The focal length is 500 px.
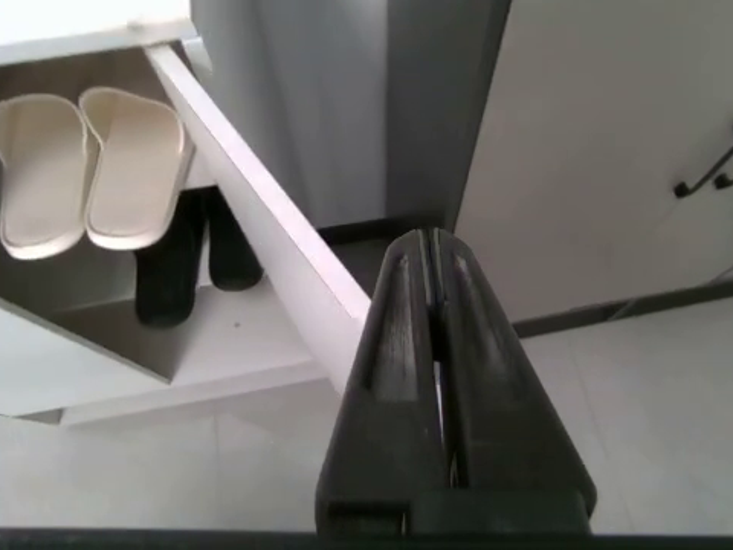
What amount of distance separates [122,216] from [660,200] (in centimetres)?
58.2

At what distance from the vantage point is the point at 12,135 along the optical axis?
0.51 metres

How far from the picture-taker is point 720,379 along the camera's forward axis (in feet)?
3.55

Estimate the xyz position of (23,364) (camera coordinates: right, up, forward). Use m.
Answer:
(-0.461, -0.121, 0.704)

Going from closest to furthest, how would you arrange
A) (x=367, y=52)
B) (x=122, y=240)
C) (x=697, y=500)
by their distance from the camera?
(x=122, y=240) → (x=367, y=52) → (x=697, y=500)

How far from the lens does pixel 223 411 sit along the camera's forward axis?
3.566 feet

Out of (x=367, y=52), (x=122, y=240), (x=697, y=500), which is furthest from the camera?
(x=697, y=500)

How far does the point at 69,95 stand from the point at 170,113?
0.11 m

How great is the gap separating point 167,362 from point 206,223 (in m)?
0.32

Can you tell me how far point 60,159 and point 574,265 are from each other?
2.105 ft

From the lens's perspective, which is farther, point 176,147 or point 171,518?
point 171,518

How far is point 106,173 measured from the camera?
0.51 m

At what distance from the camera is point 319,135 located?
2.746ft

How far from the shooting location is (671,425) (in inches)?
41.53

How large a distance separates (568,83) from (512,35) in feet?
0.24

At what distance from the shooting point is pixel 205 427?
1077 millimetres

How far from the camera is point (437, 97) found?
46.1cm

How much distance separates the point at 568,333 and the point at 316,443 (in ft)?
1.98

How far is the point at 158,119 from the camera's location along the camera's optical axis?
51.9cm

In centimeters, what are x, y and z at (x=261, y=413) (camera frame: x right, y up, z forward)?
(-21.9, -29.3, 108.3)

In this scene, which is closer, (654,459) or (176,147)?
(176,147)

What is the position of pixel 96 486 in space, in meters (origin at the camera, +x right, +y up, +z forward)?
(-0.543, -0.429, 1.049)
